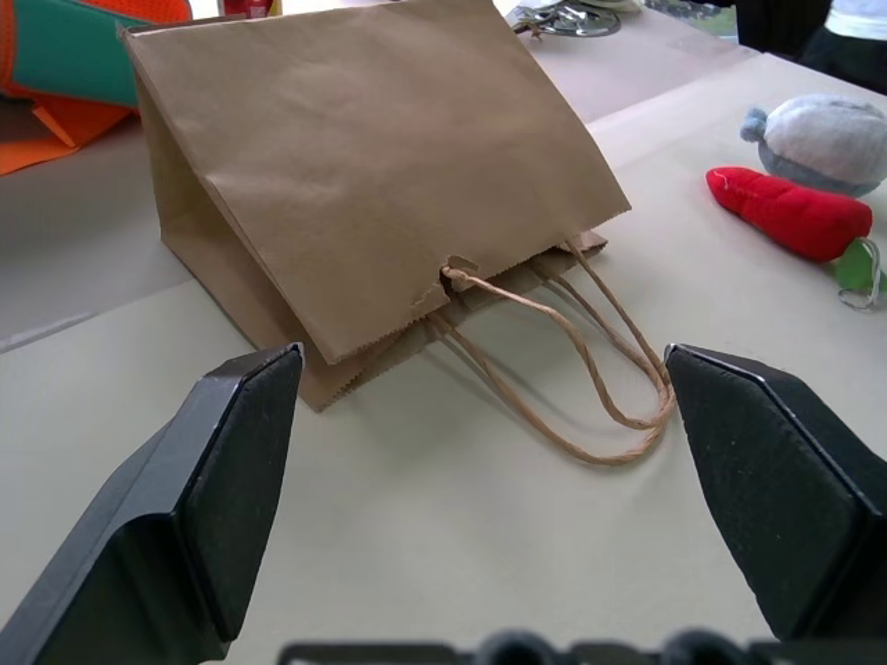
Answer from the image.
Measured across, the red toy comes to 3.6 cm.
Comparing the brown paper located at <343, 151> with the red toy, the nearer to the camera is the brown paper.
